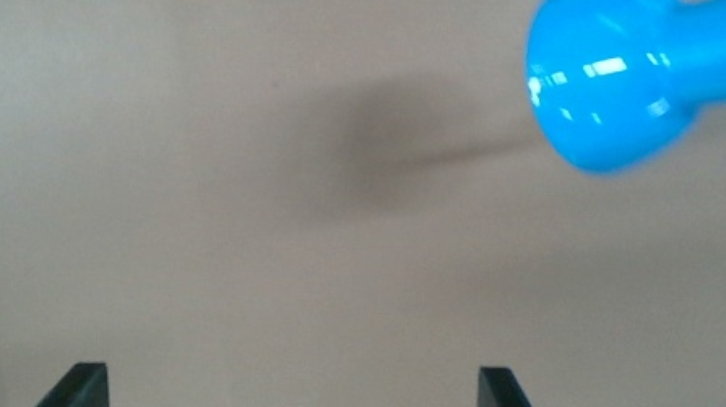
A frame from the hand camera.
In image terms, is the lamp located at column 661, row 77 left of the end effector? Reply YES or NO. NO
What's the forward offset of the lamp located at column 661, row 77 from the fingertips along the tool axis? 0.157 m
Where does the lamp located at column 661, row 77 lie vertically with respect to the gripper's line of approach, according to the wrist camera? up by 0.079 m
